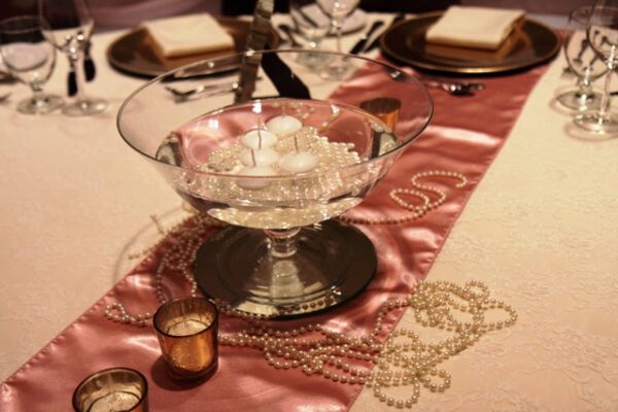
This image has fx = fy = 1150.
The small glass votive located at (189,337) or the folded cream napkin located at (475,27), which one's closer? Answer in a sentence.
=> For the folded cream napkin located at (475,27) versus the small glass votive located at (189,337), closer to the camera is the small glass votive.
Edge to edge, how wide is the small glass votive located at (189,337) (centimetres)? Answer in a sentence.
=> A gripper closing on the small glass votive located at (189,337) needs an opening of about 6.3 cm.
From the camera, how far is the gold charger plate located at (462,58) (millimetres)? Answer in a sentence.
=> The gold charger plate located at (462,58) sits 1928 mm from the camera.
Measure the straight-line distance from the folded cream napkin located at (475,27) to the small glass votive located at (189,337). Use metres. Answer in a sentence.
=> A string stretched from the folded cream napkin located at (475,27) to the small glass votive located at (189,337) would measure 0.965 m.
